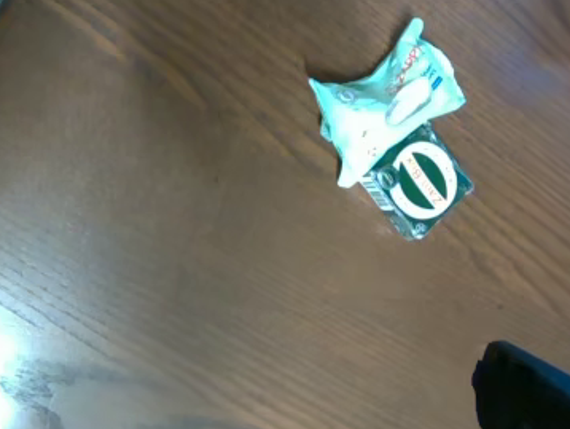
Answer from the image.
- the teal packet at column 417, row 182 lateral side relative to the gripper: right
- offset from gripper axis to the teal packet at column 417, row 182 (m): right: 0.142 and down: 0.088
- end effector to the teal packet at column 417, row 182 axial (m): 0.269
